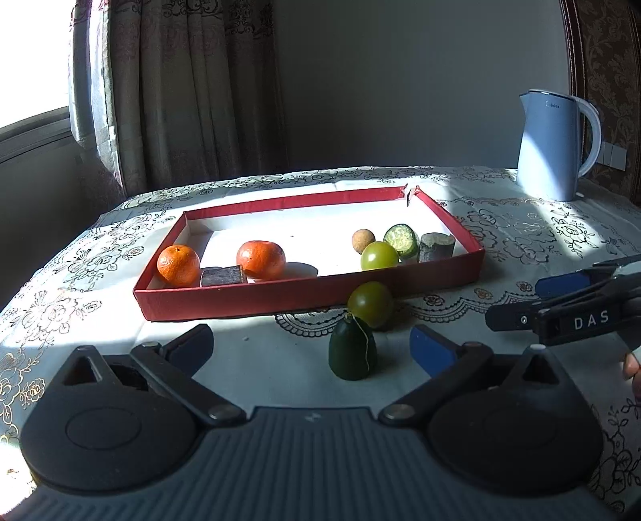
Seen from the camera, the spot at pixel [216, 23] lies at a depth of 725 millimetres.
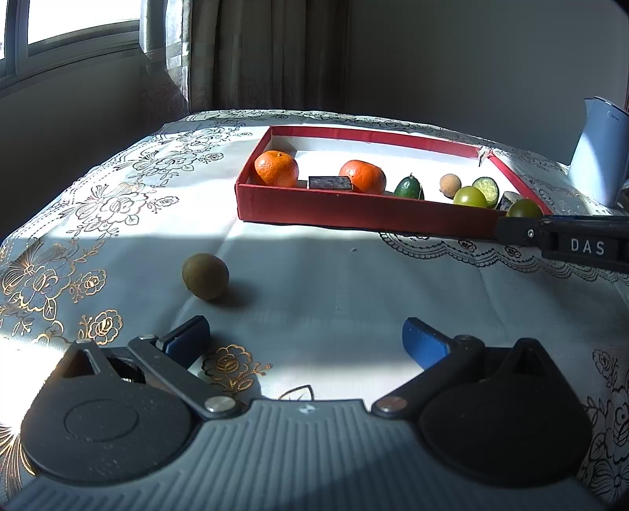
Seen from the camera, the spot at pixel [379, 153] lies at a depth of 369 millimetres.
